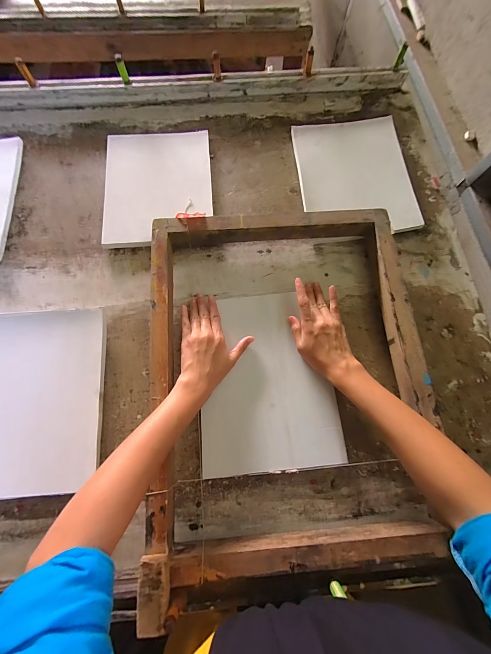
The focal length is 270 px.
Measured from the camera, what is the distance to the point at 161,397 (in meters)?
0.375

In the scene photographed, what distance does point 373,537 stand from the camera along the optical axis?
33.4cm

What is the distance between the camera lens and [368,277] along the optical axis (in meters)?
0.479

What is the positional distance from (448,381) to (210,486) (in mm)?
405

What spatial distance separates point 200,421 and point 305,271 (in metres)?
0.310

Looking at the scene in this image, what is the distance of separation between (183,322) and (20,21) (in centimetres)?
99.5

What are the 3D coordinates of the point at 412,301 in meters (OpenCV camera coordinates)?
(0.293, -0.044, 0.475)

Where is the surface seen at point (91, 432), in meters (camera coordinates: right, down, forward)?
(-0.224, 0.152, 0.393)

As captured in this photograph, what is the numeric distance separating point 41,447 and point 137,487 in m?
0.212

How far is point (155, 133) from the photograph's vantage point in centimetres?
57.0

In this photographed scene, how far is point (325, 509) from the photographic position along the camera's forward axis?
1.256ft

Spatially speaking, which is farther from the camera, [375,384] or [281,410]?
[281,410]

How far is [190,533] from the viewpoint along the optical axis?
1.217 feet

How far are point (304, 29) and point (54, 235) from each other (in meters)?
0.922

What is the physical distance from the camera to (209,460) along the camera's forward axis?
1.275 feet

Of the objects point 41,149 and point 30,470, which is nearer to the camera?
point 30,470

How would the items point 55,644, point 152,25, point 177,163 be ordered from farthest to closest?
point 152,25
point 177,163
point 55,644

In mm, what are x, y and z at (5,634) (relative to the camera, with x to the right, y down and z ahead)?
(-155, 200, 176)

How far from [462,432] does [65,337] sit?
0.641 meters

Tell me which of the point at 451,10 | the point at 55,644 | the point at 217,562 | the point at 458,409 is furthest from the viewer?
the point at 451,10

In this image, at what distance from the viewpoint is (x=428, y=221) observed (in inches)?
20.40

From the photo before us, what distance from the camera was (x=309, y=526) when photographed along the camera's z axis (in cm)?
37.5

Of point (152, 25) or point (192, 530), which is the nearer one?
point (192, 530)
